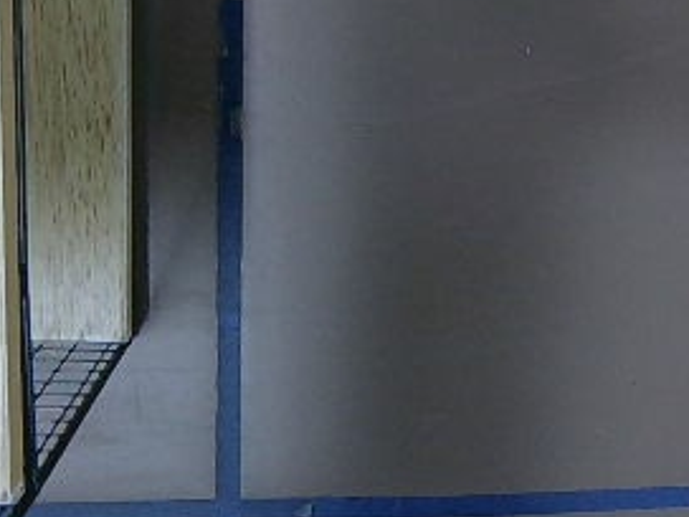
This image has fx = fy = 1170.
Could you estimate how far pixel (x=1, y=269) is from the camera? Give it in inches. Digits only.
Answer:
12.1
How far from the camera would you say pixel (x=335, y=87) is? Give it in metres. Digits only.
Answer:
0.473
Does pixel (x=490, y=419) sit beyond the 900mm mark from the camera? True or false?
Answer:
false
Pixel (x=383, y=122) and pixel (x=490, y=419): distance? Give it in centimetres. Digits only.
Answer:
13.5
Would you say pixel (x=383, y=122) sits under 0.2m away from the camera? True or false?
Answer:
false
